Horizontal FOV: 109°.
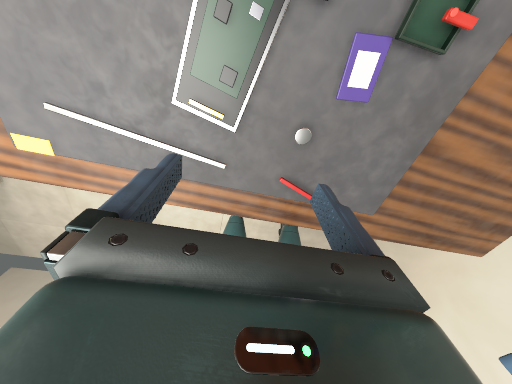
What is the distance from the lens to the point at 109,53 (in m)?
0.35

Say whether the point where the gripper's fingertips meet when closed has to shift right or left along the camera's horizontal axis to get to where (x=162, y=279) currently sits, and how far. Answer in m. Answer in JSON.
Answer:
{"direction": "left", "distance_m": 0.021}

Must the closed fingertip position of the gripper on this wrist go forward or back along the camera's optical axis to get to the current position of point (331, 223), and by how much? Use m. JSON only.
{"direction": "back", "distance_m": 0.027}

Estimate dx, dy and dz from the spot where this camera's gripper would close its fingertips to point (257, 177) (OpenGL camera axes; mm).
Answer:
(8, 30, -349)

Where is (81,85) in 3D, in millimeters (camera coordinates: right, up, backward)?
(-357, 218, -375)

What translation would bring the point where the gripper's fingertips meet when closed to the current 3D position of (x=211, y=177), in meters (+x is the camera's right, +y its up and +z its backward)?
(-0.117, 0.030, -0.346)

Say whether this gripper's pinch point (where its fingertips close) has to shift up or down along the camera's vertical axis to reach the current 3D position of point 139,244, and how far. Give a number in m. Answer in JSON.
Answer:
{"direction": "down", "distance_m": 0.025}

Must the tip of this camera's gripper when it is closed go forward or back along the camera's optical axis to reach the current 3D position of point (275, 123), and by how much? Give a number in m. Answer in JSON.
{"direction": "forward", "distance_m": 0.273}

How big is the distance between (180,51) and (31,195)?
1924mm

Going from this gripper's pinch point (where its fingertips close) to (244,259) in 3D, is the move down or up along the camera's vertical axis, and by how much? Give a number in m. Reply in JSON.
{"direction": "down", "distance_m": 0.031}

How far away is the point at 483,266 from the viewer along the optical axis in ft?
3.32

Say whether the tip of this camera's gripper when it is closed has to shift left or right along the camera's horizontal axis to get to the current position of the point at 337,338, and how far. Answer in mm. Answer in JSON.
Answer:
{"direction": "right", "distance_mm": 24}

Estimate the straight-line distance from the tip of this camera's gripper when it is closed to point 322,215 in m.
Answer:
0.06

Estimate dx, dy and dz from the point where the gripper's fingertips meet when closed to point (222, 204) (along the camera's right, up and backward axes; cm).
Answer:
(-9.9, -4.8, -41.2)

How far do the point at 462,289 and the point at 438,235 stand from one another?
0.81m

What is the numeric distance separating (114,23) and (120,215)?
0.44 metres

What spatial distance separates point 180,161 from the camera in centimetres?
13.5

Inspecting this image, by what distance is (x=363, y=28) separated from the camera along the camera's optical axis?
0.34m

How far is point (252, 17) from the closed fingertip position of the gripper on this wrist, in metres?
0.34

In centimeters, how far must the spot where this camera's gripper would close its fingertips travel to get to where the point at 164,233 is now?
9.9
